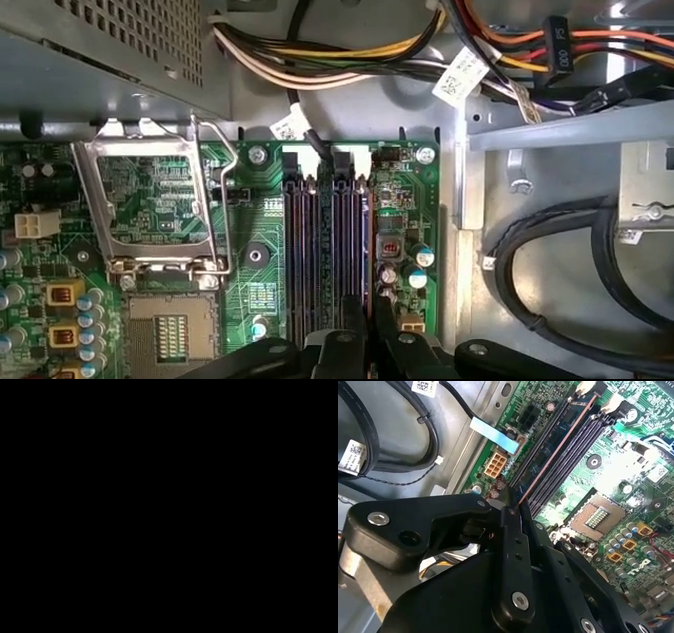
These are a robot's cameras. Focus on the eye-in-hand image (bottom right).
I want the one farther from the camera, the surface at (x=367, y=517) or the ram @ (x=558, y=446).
ram @ (x=558, y=446)

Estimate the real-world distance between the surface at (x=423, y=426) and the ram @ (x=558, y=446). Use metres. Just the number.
0.109

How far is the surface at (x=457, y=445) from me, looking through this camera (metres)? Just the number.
0.172

